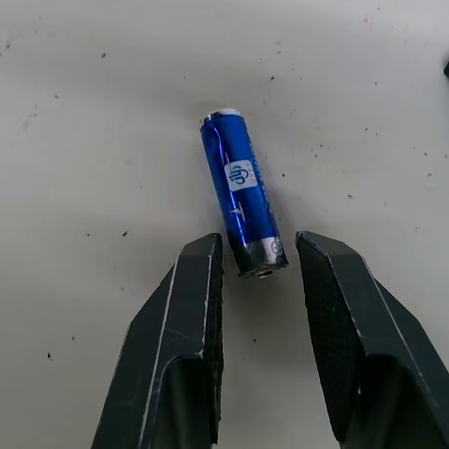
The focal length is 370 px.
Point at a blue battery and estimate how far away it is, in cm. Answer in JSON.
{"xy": [253, 236], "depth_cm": 9.5}
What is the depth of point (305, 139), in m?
0.11
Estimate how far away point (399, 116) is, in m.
0.12
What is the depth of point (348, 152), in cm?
11.3
